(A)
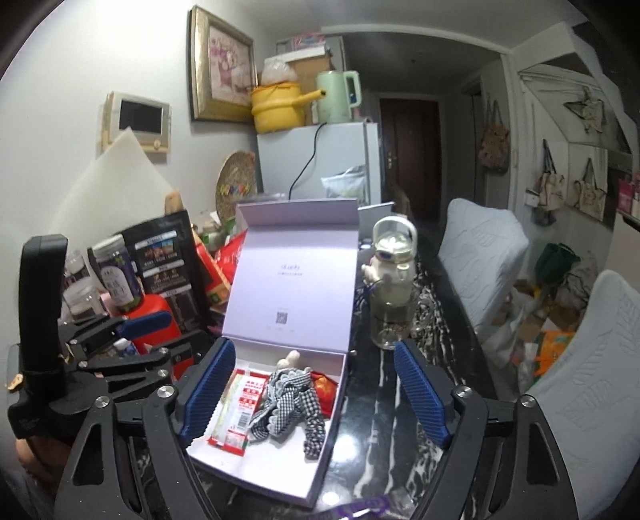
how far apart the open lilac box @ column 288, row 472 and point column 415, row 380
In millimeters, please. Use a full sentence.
The Euclidean distance from the open lilac box @ column 288, row 472 to point column 415, row 380 measures 260 mm.
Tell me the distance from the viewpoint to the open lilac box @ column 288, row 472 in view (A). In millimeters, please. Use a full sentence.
The open lilac box @ column 288, row 472 in view (A) appears at a camera distance of 233 mm.
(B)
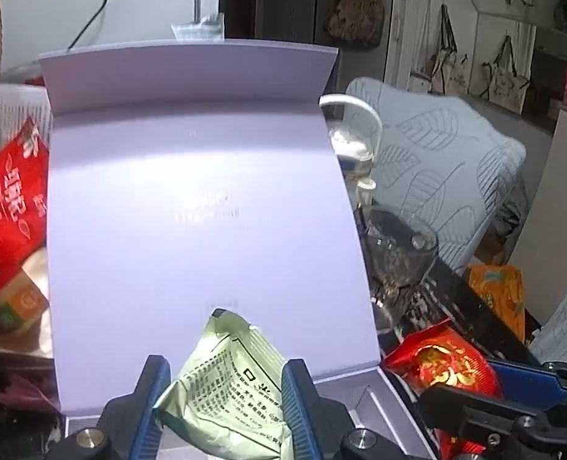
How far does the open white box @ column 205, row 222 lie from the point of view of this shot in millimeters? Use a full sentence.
The estimated depth of the open white box @ column 205, row 222 from the camera is 251 mm.
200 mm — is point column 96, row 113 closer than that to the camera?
nope
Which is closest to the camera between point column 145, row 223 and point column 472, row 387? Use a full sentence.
Between point column 145, row 223 and point column 472, row 387, the lens is nearest to point column 472, row 387.
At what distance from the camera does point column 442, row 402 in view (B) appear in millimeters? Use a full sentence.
The picture puts point column 442, row 402 in view (B) at a depth of 128 mm.
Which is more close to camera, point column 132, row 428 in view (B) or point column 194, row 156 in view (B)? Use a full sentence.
Looking at point column 132, row 428 in view (B) and point column 194, row 156 in view (B), what sits nearer the lens is point column 132, row 428 in view (B).
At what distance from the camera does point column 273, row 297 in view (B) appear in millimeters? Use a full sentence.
Along the camera's viewing axis, point column 273, row 297 in view (B) is 249 mm out.
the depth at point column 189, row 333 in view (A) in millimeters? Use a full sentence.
The picture puts point column 189, row 333 in view (A) at a depth of 169 mm.
